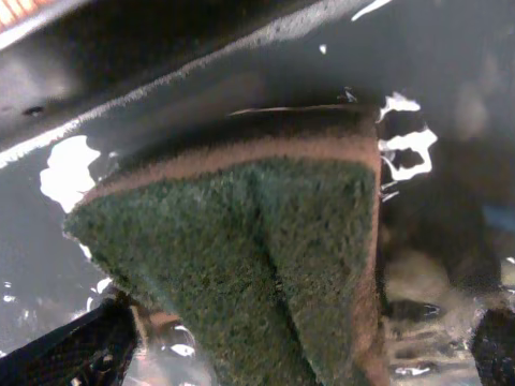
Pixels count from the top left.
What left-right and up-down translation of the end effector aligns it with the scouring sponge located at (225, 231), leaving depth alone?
Go 1.3 centimetres left and 3.8 centimetres up.
